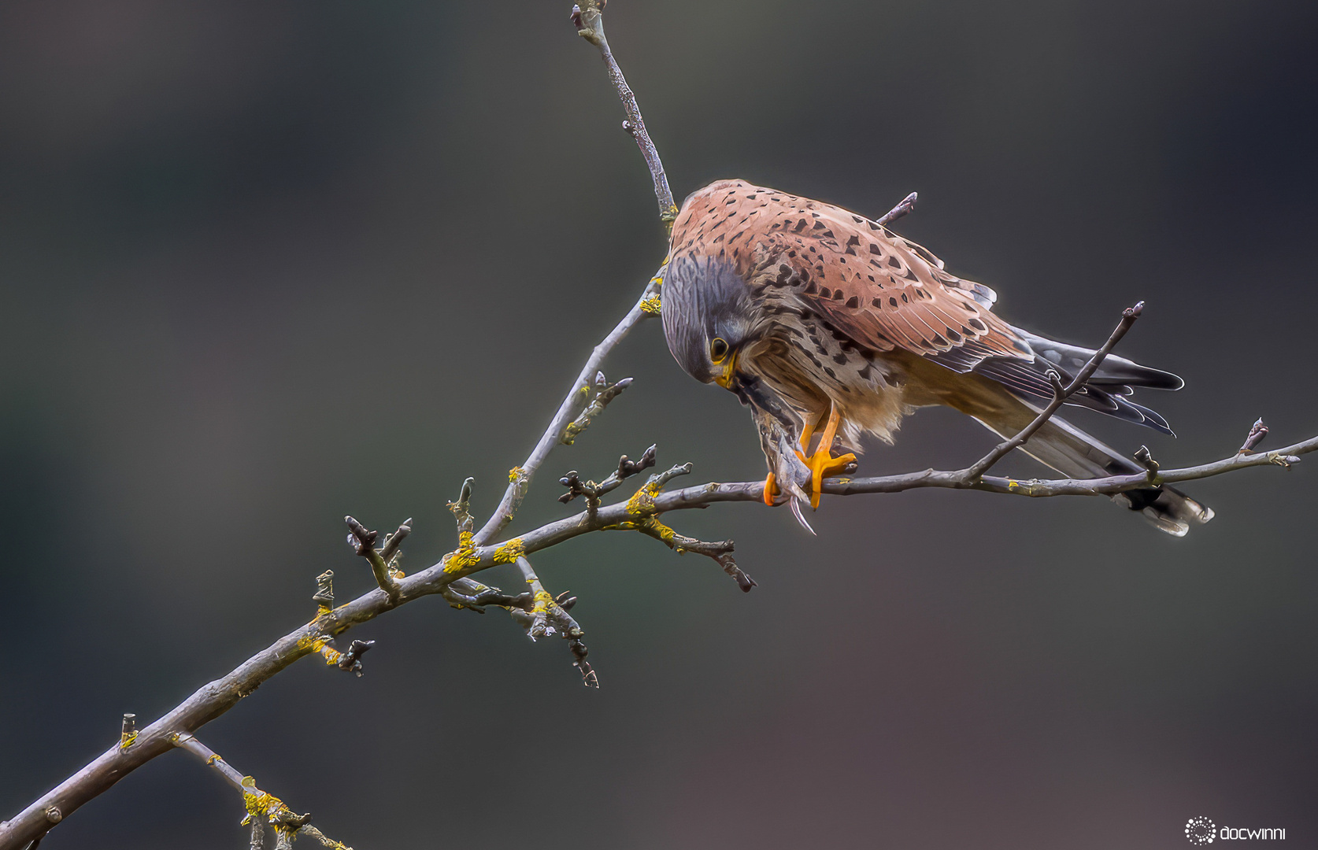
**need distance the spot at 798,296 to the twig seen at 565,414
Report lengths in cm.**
12.3 centimetres

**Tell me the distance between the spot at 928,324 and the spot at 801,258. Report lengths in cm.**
6.3 centimetres

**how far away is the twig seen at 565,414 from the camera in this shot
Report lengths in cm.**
51.8 centimetres

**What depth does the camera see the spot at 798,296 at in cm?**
48.3 centimetres

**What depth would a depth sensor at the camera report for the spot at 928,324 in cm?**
48.1 centimetres

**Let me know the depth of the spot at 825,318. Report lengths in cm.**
48.3 centimetres

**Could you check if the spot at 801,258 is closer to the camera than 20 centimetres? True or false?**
false

